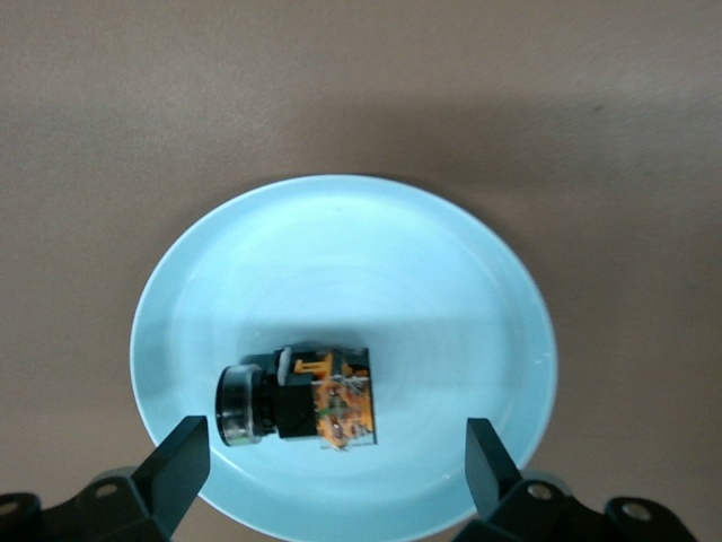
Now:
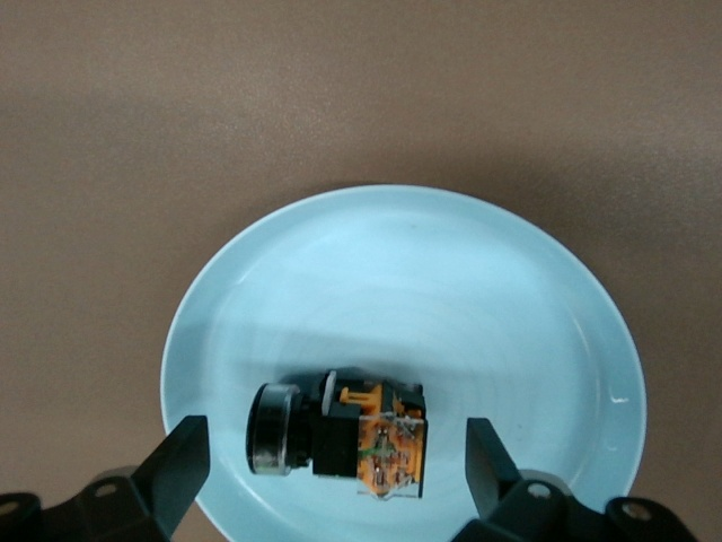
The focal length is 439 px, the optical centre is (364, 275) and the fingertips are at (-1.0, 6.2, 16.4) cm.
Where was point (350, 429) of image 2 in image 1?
[306, 394]
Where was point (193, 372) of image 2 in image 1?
[160, 364]
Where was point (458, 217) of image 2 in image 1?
[376, 197]
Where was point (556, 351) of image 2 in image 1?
[480, 305]
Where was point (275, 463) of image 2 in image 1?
[245, 434]
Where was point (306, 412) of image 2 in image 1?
[265, 386]
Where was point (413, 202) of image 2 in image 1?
[335, 188]
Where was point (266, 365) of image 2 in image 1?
[227, 349]
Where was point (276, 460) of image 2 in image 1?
[245, 431]
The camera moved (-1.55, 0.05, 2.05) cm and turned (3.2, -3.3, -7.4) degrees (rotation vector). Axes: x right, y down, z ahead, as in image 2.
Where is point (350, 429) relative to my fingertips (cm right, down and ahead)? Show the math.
Match in image 1: (306, 394)
Lens distortion: small
Corrected for the turn = (306, 394) rotated by (-3.2, 3.3, 7.4) degrees = (314, 413)
Disparity in x = 314 - 350 = -36 px
Pixels from centre = 314 - 364 = -50 px
Depth = (focal length * move right - pixels from centre * move ahead) / disparity = (439 * (-1.55) - (-50) * 2.05) / (-36) = (-680.45 - (-102.5)) / (-36) = -577.95 / (-36) = 16.1 cm
Right of the camera = (x - centre x) * depth / focal length = (350 - 364) * 16.1 / 439 = -0.5 cm
Down from the camera = (y - centre y) * depth / focal length = (429 - 275) * 16.1 / 439 = 5.6 cm
From the fingertips = (right, down, depth) - fingertips = (-0.5, 5.6, 16.1) - (-1.0, 6.2, 16.4) = (0.5, -0.6, -0.3) cm
Between the fingers? yes
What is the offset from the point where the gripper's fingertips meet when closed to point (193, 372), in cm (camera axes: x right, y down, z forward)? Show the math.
Match in image 1: (160, 364)
Lens distortion: small
Corrected for the turn = (160, 364) rotated by (-3.2, 3.3, 7.4) degrees = (177, 362)
Disparity in x = 177 - 193 = -16 px
Pixels from centre = 177 - 364 = -187 px
Depth = (focal length * move right - pixels from centre * move ahead) / disparity = (439 * (-1.55) - (-187) * 2.05) / (-16) = (-680.45 - (-383.35)) / (-16) = -297.1 / (-16) = 18.6 cm
Right of the camera = (x - centre x) * depth / focal length = (193 - 364) * 18.6 / 439 = -7.2 cm
Down from the camera = (y - centre y) * depth / focal length = (372 - 275) * 18.6 / 439 = 4.1 cm
From the fingertips = (right, down, depth) - fingertips = (-7.2, 4.1, 18.6) - (-1.0, 6.2, 16.4) = (-6.2, -2.1, 2.2) cm
Between the fingers? no
